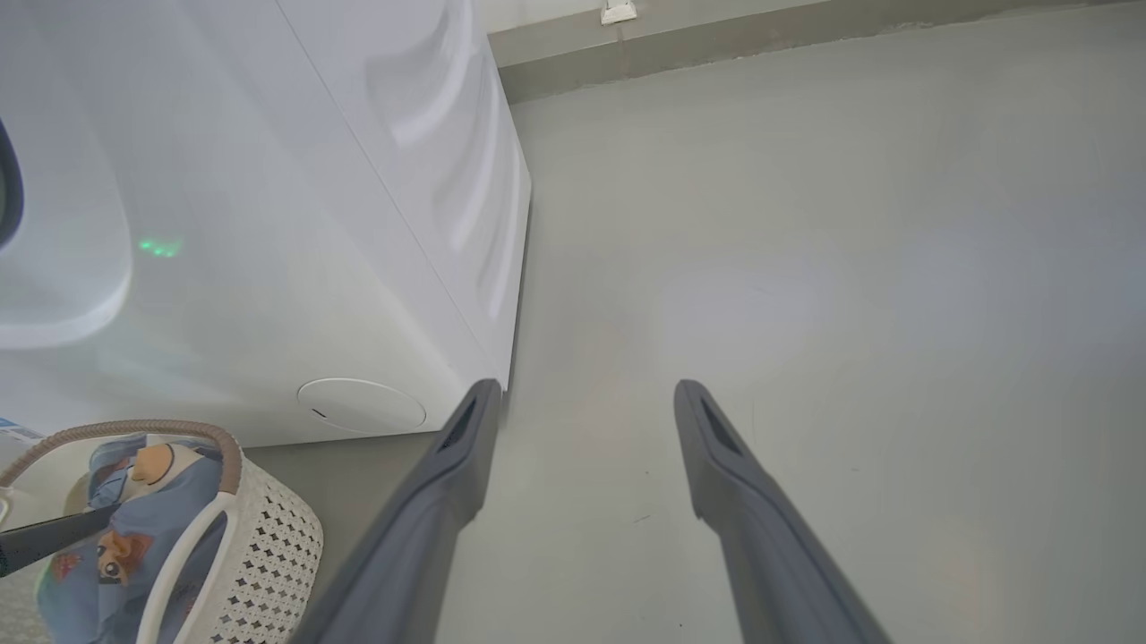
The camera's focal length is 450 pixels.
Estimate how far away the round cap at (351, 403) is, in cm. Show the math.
Physical size ≈ 10.5 cm
Edges: (301, 387), (420, 426)
Size in the image = √((420 − 301)² + (426 − 387)²) = 125 px
Distance = focal length × physical size / size in the image = 450 × 10.5 / 125 = 37.8 cm
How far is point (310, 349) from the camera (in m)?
0.313
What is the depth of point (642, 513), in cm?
35.5
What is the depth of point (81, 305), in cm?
30.1
